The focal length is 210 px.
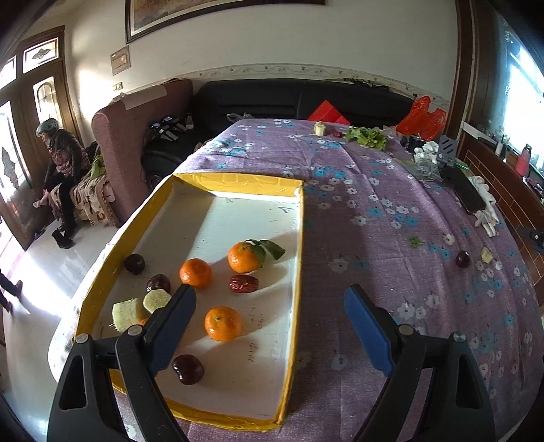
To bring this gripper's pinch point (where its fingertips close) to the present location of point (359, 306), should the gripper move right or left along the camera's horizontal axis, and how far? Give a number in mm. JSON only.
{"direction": "right", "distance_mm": 43}

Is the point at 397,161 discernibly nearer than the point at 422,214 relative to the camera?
No

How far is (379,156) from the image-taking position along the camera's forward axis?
1.588 feet

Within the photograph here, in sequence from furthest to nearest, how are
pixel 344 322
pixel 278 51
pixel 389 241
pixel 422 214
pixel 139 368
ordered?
pixel 278 51 > pixel 422 214 > pixel 389 241 > pixel 344 322 > pixel 139 368

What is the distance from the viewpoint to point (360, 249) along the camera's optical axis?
0.268m

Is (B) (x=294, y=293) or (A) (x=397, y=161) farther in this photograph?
(A) (x=397, y=161)

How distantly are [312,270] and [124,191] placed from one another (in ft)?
4.542

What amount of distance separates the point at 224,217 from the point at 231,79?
64.34 inches

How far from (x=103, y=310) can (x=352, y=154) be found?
1.922 feet

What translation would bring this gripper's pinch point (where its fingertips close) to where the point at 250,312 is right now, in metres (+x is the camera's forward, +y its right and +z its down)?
(0.074, -0.021, 0.052)

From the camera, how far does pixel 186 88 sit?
1.363m

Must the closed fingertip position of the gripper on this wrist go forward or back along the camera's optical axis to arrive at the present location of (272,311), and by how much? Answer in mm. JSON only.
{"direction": "forward", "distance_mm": 75}

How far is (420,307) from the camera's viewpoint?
0.644 ft

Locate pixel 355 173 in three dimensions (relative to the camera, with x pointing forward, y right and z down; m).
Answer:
(0.411, 0.180, -0.118)

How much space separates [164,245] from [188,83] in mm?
1775

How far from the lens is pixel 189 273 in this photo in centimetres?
20.4

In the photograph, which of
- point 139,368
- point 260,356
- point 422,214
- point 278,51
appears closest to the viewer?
point 139,368

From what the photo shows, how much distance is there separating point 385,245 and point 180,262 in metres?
0.283

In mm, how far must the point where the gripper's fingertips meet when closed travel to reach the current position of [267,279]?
106

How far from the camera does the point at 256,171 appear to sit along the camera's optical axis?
15.49 inches

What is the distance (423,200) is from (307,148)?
0.306 metres

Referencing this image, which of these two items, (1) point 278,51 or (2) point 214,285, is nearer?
(2) point 214,285

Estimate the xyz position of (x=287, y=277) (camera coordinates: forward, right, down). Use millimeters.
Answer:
(236, 19, 56)

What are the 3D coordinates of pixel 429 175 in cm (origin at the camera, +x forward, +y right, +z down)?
(39.1, 38.9, -13.1)

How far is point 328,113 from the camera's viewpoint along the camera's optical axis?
3.249ft

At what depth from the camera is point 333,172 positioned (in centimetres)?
40.2

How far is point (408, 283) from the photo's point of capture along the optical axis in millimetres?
224
